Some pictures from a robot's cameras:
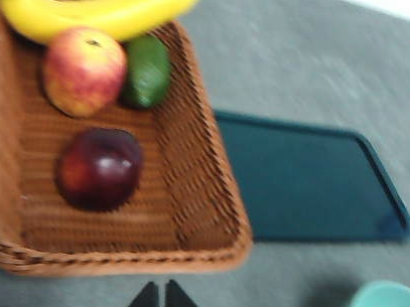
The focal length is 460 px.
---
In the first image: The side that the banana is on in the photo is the left.
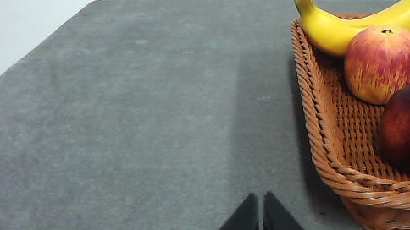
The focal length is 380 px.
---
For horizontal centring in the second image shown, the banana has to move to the left.
